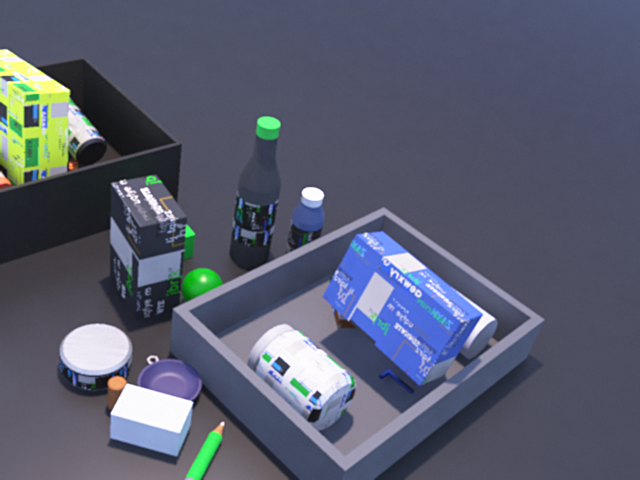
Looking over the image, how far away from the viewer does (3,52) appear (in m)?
1.249

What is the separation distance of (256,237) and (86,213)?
0.812 feet

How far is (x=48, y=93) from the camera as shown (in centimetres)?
111.4

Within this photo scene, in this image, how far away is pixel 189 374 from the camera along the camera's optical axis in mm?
1016

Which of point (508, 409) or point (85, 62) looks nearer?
point (508, 409)

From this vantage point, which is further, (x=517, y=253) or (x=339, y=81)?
(x=339, y=81)

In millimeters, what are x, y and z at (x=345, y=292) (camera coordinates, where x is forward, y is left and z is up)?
(1048, -33, -67)

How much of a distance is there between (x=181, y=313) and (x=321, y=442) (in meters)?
0.246

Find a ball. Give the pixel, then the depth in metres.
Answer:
(199, 283), 1.088 metres

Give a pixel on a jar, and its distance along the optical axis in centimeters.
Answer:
[302,375], 95.5 centimeters

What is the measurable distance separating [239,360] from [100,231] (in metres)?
0.377

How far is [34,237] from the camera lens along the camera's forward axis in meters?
1.138

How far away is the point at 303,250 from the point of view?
3.750 feet

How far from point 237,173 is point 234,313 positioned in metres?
0.375

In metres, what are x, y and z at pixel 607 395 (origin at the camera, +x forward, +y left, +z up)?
(1.127, -0.397, -0.215)

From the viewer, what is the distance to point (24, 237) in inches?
44.35

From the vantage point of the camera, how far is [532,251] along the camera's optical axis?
136.6 cm

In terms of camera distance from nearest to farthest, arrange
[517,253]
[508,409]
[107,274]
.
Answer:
[508,409] → [107,274] → [517,253]

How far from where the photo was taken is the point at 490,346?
1.160 m
